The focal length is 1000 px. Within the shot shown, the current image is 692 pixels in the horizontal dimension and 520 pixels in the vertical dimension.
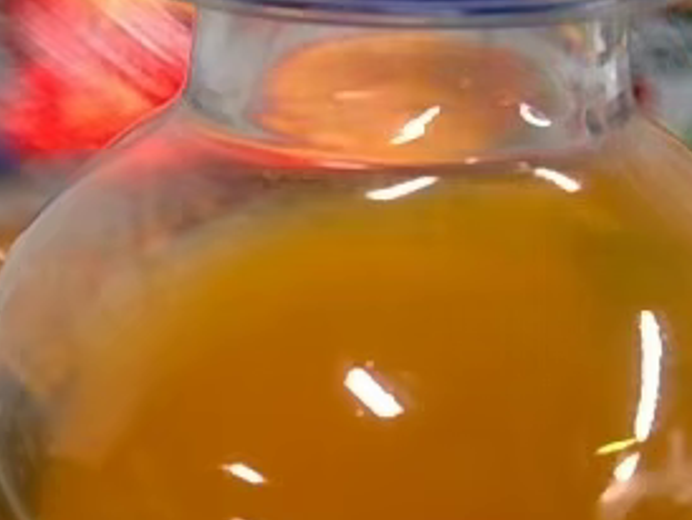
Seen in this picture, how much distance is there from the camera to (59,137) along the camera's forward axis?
0.204 meters

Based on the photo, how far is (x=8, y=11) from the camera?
0.208m

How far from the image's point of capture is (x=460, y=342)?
0.062 metres

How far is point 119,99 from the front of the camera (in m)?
0.203

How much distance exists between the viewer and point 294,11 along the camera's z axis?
6.0 cm

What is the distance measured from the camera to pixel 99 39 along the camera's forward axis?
203 millimetres

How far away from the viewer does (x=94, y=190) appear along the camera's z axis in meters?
0.070
